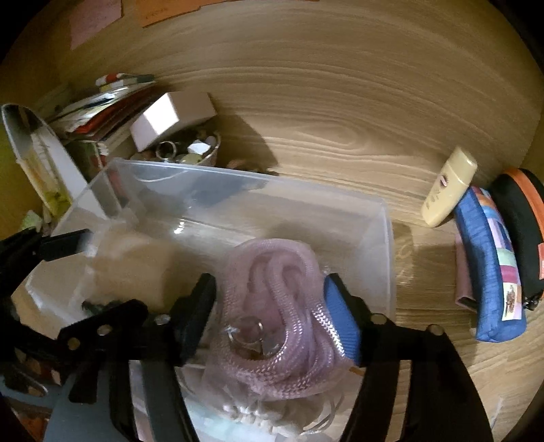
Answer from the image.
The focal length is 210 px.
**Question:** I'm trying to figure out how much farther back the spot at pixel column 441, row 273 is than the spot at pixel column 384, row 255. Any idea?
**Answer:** 58mm.

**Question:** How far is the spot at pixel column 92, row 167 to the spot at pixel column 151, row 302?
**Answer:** 194mm.

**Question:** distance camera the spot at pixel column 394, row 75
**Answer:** 137mm.

